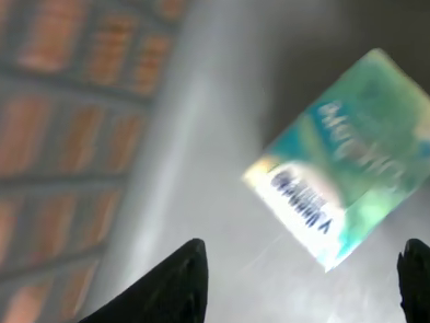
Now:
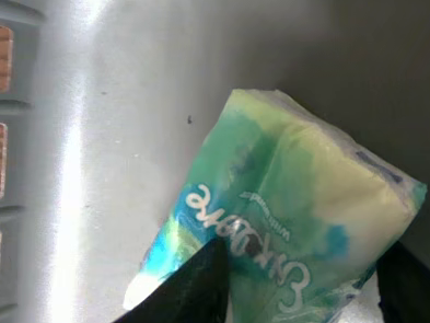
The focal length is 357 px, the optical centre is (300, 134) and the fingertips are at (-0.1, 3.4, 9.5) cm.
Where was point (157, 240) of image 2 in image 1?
[286, 133]
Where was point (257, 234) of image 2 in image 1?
[364, 143]
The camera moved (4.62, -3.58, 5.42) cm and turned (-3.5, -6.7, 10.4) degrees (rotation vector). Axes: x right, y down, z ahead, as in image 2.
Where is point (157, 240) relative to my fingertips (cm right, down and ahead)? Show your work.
Match in image 1: (286, 133)
Lens distortion: small
With the camera's turn undone = (286, 133) rotated by (3.5, 6.7, -10.4) degrees = (326, 110)
Parallax in x = 326 - 157 = 169 px
Pixels from centre = 326 - 300 = 26 px
Depth = (focal length * move right - pixels from centre * move ahead) / parallax = (357 * 4.62 - 26 * 5.42) / 169 = (1649.34 - 140.92) / 169 = 1508.42 / 169 = 8.9 cm
Right of the camera = (x - centre x) * depth / focal length = (157 - 300) * 8.9 / 357 = -3.6 cm
Down from the camera = (y - centre y) * depth / focal length = (240 - 134) * 8.9 / 357 = 2.6 cm
Offset = (right, down, depth) - fingertips = (-3.6, 2.6, 8.9) - (-0.1, 3.4, 9.5) = (-3.5, -0.8, -0.6) cm
Between the fingers? maybe
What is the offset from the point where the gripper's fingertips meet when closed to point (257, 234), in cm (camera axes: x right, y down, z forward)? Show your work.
Match in image 1: (364, 143)
Lens distortion: small
With the camera's turn undone = (364, 143) rotated by (3.5, 6.7, -10.4) degrees = (407, 105)
Parallax in x = 407 - 257 = 150 px
Pixels from centre = 407 - 300 = 107 px
Depth = (focal length * move right - pixels from centre * move ahead) / parallax = (357 * 4.62 - 107 * 5.42) / 150 = (1649.34 - 579.94) / 150 = 1069.4 / 150 = 7.1 cm
Right of the camera = (x - centre x) * depth / focal length = (257 - 300) * 7.1 / 357 = -0.9 cm
Down from the camera = (y - centre y) * depth / focal length = (234 - 134) * 7.1 / 357 = 2.0 cm
Offset = (right, down, depth) - fingertips = (-0.9, 2.0, 7.1) - (-0.1, 3.4, 9.5) = (-0.8, -1.4, -2.4) cm
Between the fingers? no
